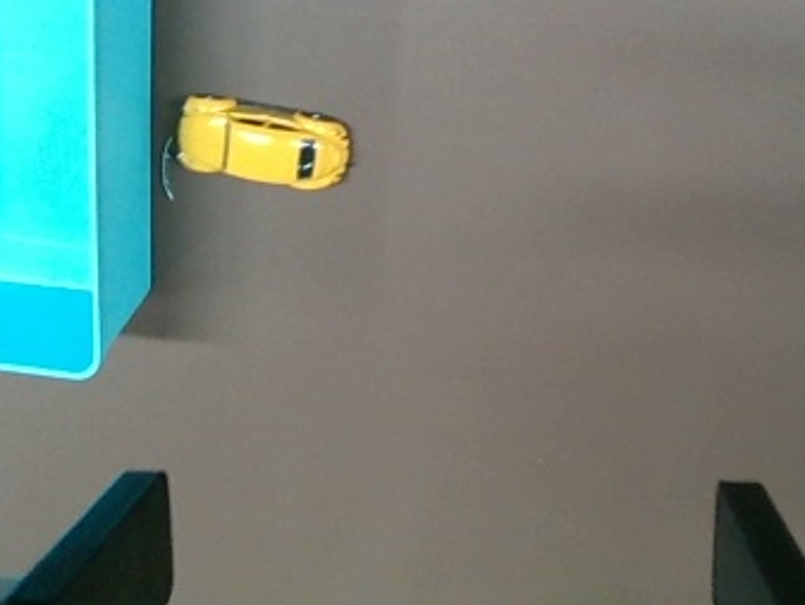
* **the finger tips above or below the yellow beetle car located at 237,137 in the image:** below
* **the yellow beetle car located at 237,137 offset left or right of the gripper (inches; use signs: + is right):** -6.0
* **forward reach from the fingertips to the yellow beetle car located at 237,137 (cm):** 40.9
